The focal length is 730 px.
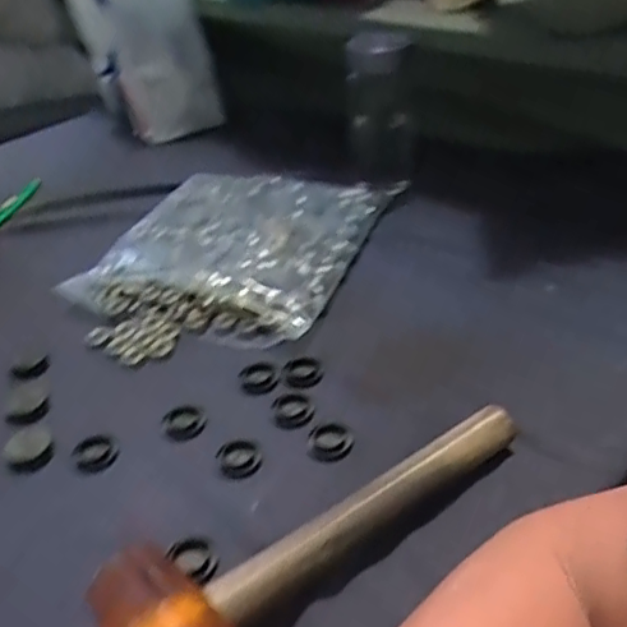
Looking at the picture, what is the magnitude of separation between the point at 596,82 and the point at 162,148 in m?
0.618

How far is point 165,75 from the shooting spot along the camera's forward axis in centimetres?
102.0

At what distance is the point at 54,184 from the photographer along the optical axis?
1076 millimetres

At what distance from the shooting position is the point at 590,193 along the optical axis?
0.962 meters

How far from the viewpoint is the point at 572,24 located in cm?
67.3

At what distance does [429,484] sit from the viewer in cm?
46.1

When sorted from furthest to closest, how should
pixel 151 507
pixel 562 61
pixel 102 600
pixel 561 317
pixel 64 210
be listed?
pixel 64 210 → pixel 562 61 → pixel 561 317 → pixel 151 507 → pixel 102 600

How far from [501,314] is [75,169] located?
690 mm

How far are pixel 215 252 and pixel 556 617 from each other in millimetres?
533

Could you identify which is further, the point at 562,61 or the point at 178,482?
the point at 562,61

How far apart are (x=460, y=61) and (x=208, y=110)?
401mm

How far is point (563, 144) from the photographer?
88.1 centimetres

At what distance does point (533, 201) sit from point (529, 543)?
2.700 feet

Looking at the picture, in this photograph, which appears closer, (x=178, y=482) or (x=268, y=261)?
(x=178, y=482)

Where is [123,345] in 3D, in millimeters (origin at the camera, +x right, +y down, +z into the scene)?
(-169, 28, 648)

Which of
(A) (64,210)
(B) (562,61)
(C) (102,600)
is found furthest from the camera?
(A) (64,210)

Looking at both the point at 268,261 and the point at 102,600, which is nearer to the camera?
the point at 102,600

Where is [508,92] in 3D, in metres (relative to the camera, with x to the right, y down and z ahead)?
(0.223, -0.252, 0.826)

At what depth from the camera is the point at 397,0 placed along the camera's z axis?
2.891ft

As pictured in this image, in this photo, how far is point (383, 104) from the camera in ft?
2.826

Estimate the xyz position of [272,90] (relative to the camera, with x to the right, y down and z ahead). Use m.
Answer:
(-0.060, -0.329, 1.074)

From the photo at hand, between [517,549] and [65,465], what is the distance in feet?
1.157

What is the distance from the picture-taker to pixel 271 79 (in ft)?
3.502
